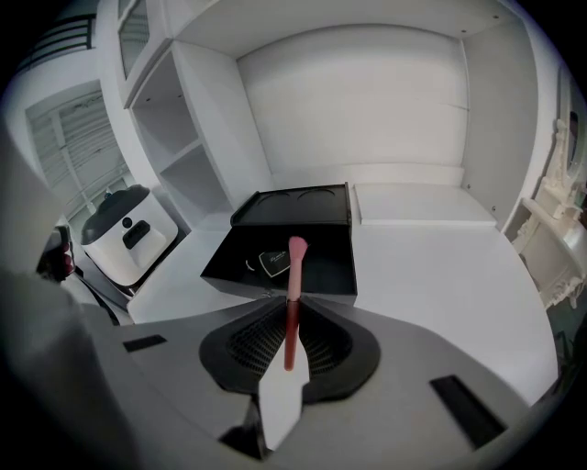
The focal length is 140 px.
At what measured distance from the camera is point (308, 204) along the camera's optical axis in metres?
0.276

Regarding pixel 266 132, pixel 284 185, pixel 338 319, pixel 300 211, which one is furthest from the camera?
pixel 284 185

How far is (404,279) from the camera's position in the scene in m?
0.175

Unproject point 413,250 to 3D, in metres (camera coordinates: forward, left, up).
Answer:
(0.205, -0.219, -0.035)

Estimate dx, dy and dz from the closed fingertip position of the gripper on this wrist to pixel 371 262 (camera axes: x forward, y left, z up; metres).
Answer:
(0.109, -0.142, 0.000)

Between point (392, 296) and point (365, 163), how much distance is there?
14.87 inches

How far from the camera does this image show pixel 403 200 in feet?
0.986

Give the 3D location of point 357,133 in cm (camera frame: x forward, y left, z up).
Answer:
(33.0, -18.5, 28.0)

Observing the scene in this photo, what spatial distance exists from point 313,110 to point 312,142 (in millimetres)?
96

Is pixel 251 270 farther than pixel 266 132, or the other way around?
pixel 266 132

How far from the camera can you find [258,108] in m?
0.351

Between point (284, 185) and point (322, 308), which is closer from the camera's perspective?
point (322, 308)

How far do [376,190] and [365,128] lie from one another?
18.1cm

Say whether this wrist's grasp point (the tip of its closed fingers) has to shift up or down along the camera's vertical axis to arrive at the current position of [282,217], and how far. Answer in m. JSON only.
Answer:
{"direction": "up", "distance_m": 0.080}

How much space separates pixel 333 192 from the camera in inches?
11.34

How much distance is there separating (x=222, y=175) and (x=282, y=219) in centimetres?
17.3

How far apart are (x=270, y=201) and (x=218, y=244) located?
7.56 inches

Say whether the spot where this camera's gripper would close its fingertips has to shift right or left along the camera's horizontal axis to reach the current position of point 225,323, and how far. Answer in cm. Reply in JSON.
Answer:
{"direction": "left", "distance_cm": 2.8}

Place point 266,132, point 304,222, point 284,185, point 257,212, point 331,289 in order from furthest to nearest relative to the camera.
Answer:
point 284,185 → point 266,132 → point 257,212 → point 304,222 → point 331,289

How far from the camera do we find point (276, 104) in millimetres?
332

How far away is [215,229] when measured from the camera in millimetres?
426

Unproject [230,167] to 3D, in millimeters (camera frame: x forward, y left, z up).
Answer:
(300, 148, 152)

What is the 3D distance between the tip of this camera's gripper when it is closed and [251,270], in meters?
0.167

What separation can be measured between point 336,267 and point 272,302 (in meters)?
0.158

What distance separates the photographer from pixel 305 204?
0.914ft

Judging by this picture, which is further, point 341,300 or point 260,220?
point 260,220

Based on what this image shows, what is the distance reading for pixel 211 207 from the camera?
21.19 inches
